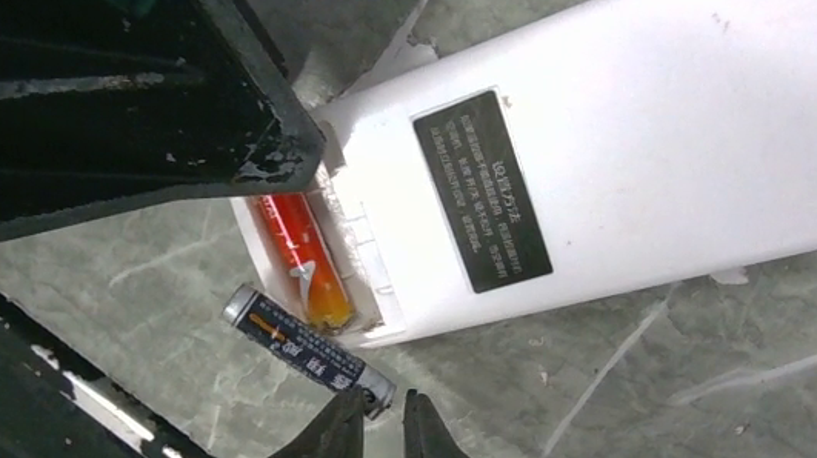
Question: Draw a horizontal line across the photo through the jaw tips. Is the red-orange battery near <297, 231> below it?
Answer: no

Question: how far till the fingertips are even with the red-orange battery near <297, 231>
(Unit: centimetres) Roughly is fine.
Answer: 3 centimetres

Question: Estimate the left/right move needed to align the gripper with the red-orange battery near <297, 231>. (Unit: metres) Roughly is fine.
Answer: left by 0.02 metres

